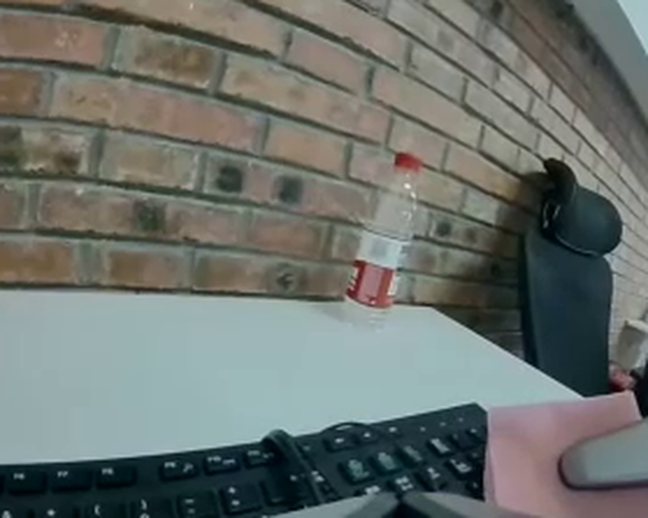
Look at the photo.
depth of the point at (616, 84)	75 centimeters
distance between the point at (474, 386) and the point at (286, 356)	20 centimeters
more remote of the point at (82, 472) and the point at (286, 356)	the point at (286, 356)
point-to-point distance the point at (82, 472)–the point at (616, 84)	124 centimeters
closest to lens, the point at (474, 386) or the point at (509, 103)	the point at (474, 386)
